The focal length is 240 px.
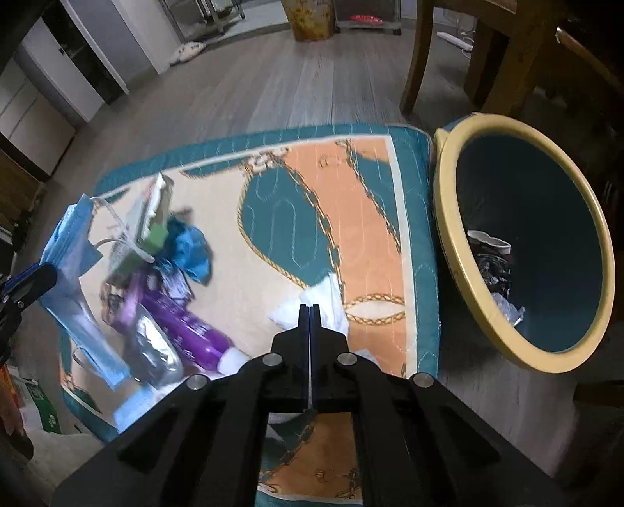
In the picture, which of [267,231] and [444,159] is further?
[267,231]

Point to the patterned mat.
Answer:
(351, 218)

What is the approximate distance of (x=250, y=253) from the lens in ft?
0.644

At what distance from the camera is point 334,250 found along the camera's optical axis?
0.182 meters

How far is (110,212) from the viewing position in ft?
0.847

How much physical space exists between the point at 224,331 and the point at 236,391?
12.4 centimetres

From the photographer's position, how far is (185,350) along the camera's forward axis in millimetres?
146

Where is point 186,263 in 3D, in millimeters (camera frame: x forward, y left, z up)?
(178, 100, -9)

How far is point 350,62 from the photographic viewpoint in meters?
0.661

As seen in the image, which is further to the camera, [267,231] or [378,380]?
[267,231]

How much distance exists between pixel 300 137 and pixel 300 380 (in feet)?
0.732

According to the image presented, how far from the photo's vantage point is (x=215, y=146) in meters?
0.248

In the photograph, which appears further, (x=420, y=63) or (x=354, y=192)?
(x=420, y=63)

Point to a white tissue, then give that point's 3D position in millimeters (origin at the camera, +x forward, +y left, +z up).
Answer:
(327, 296), at (169, -13, -31)

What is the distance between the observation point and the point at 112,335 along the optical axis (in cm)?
19.2

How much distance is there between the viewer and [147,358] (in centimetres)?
14.8

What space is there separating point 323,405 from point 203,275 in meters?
0.154

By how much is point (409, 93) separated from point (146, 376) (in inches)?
27.50

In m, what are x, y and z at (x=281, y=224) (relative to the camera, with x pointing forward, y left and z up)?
(0.199, 0.023, 0.024)
